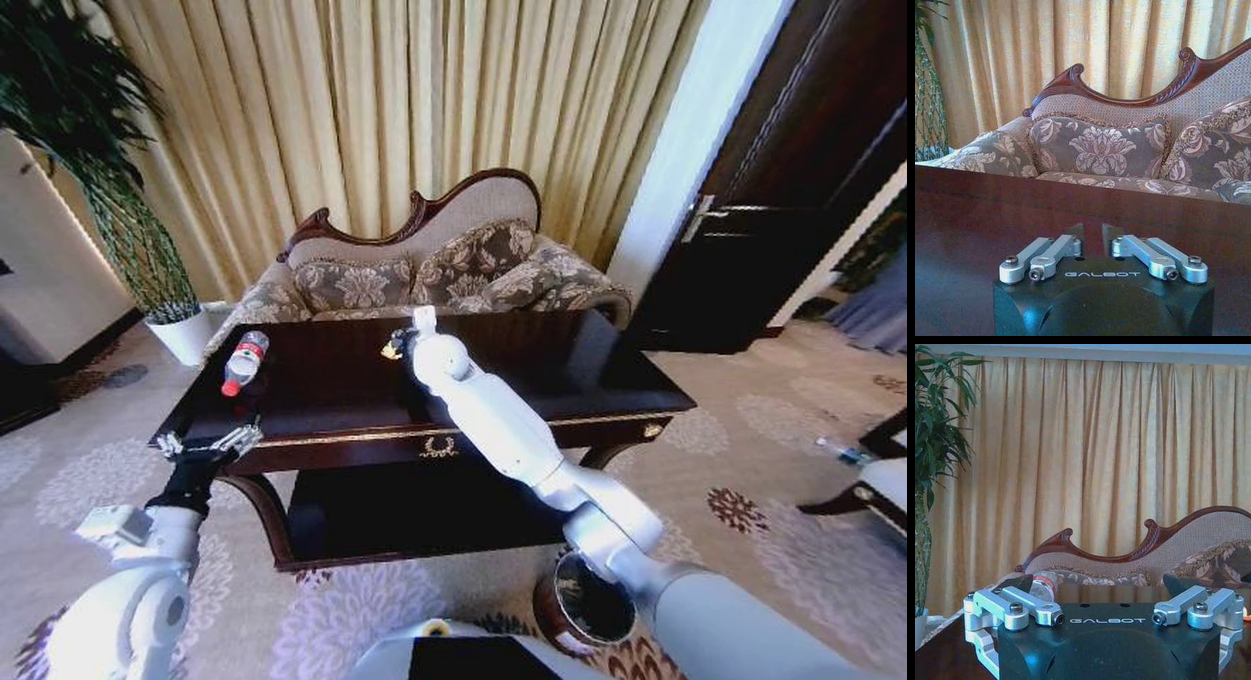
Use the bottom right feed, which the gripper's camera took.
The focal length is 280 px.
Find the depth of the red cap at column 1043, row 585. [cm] 46.1 centimeters.
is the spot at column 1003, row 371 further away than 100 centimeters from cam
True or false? True.
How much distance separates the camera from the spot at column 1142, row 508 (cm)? 238.9 centimeters.
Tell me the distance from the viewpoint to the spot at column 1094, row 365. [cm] 242.8 centimeters.
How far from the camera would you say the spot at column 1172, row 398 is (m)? 2.450 meters.
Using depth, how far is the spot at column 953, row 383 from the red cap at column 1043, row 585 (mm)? 2489 millimeters.
